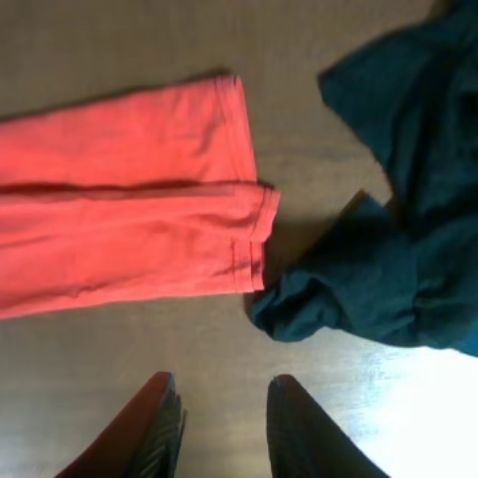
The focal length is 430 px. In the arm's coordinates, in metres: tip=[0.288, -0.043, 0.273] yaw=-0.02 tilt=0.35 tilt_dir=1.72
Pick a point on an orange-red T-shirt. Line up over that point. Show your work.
Orange-red T-shirt: at (89, 205)
Spot straight below the gripper: (242, 251)
Error right in the image ≈ -0.126 m
Error up in the image ≈ 0.038 m
Image right, in the arm's axes = (cos(yaw), sin(yaw)) = (cos(-0.02), sin(-0.02)) = (1.000, -0.020)
Image up, in the arm's axes = (-sin(yaw), cos(yaw)) = (0.020, 1.000)
Move = error right × image right + error up × image up = -0.126 × (1.000, -0.020) + 0.038 × (0.020, 1.000) = (-0.125, 0.041) m
Target = tip + move = (0.288, -0.043) + (-0.125, 0.041) = (0.163, -0.002) m
Distance to move = √((-0.125)² + 0.041²) = 0.132 m
Already lined up (within 0.02 m)? 0.132 ≥ 0.02, so no
